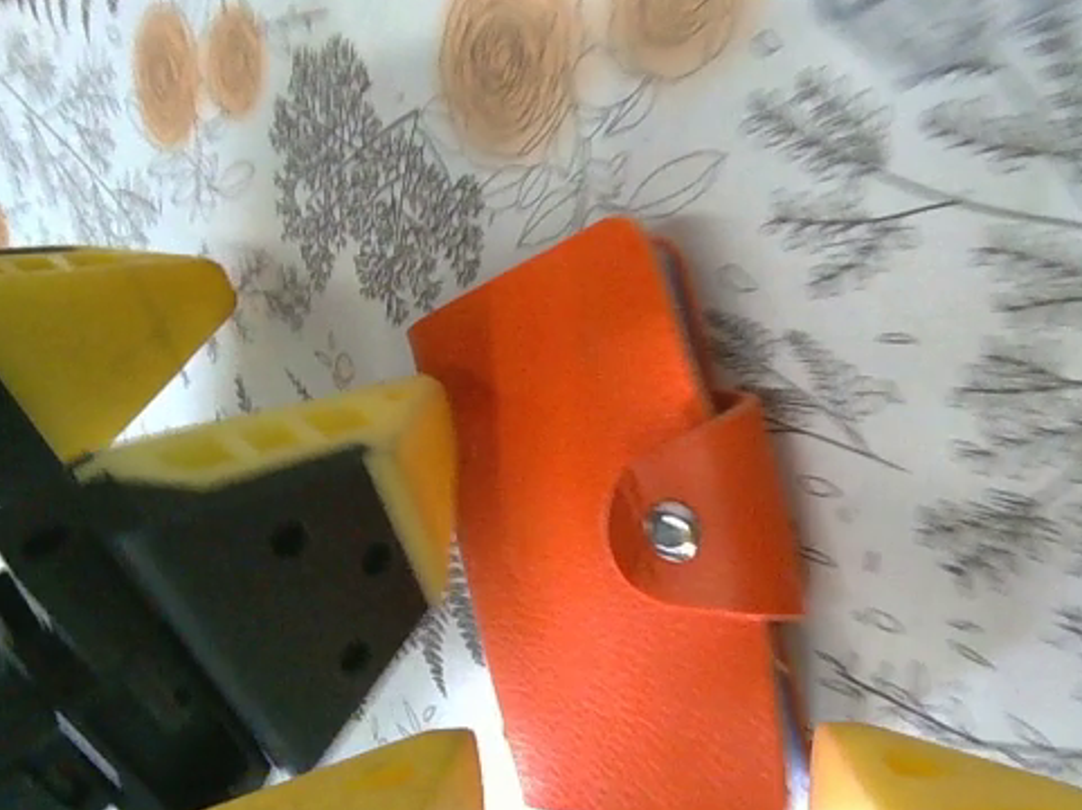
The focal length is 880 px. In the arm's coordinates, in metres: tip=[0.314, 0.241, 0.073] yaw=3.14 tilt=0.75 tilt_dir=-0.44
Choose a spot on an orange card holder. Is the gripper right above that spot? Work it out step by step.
Orange card holder: at (626, 536)
Where the gripper would land: (889, 611)
Gap right in the picture ~ -0.032 m
Gap up in the picture ~ 0.013 m
Picture right, in the arm's axes = (cos(yaw), sin(yaw)) = (cos(3.14), sin(3.14)) = (-1.000, 0.002)
Picture up, in the arm's axes = (-sin(yaw), cos(yaw)) = (-0.002, -1.000)
Move = gap right * picture right + gap up * picture up = -0.032 * (-1.000, 0.002) + 0.013 * (-0.002, -1.000) = (0.032, -0.013) m
Goal = tip + move = (0.314, 0.241) + (0.032, -0.013) = (0.346, 0.228) m
Length of the move = sqrt(0.032**2 + (-0.013)**2) = 0.035 m
Lined up (within 0.02 m)? 0.035 >= 0.02, so no
